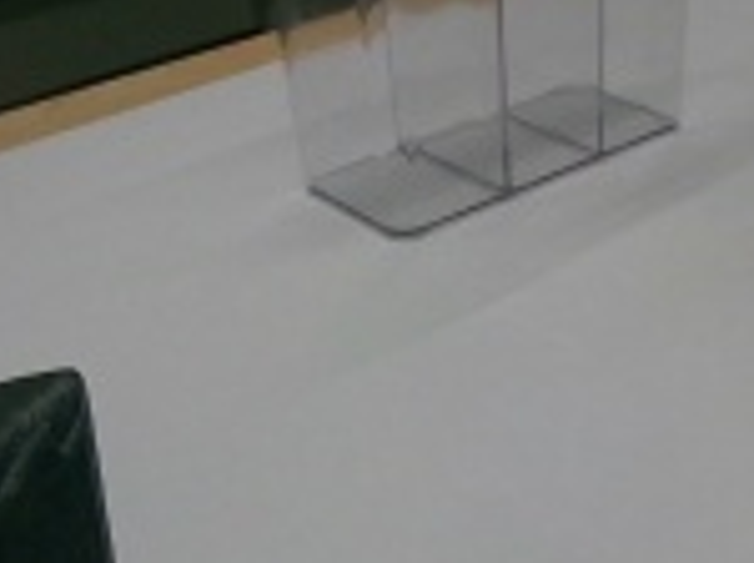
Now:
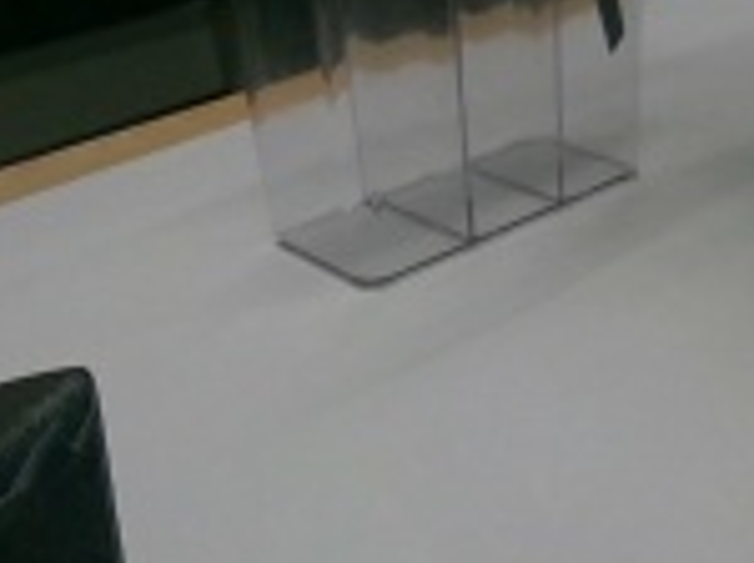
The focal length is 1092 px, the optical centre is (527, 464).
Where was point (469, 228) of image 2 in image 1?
[506, 179]
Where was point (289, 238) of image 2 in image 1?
[321, 185]
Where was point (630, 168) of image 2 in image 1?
[673, 120]
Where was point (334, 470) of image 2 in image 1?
[361, 428]
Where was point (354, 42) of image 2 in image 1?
out of view
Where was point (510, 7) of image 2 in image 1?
out of view
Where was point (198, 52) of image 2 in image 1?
out of view
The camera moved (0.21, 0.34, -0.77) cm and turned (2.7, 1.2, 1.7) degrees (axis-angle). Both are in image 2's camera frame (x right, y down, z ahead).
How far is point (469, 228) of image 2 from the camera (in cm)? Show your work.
Match in image 1: (506, 179)
Lens distortion: small
Without the rotation = (506, 179) rotated by (-2.7, -1.2, -1.7) degrees = (476, 234)
Shift in x = 476 - 469 = 7 px, too small to triangulate
Depth by eye ≈ 35.9 cm
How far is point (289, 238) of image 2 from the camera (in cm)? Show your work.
Match in image 1: (321, 185)
Lens distortion: small
Without the rotation = (321, 185) rotated by (-2.7, -1.2, -1.7) degrees = (292, 245)
Shift in y = 245 - 238 = 7 px, too small to triangulate
Depth by eye ≈ 36.3 cm
